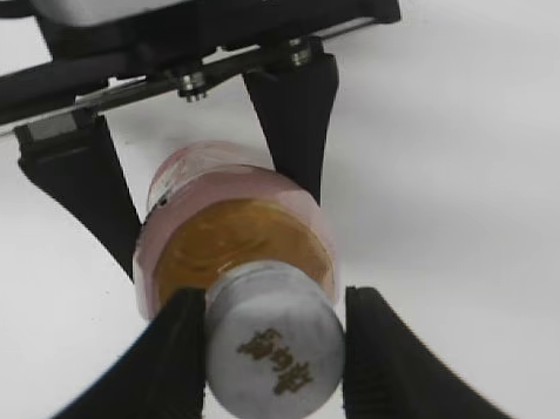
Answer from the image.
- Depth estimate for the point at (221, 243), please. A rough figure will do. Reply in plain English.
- Close to 142mm.
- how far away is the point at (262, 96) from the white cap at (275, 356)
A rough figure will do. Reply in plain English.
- About 102mm apart.
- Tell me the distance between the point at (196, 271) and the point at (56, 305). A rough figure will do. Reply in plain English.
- Somewhere around 208mm.
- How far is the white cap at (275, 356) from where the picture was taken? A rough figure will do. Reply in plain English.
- Somewhere near 108mm.
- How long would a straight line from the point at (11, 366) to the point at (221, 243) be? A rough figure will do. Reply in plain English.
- Approximately 233mm.
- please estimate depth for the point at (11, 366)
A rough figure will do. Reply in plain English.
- 317mm.
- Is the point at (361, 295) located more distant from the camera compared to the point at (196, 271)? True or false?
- False
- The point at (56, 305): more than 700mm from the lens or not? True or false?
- False
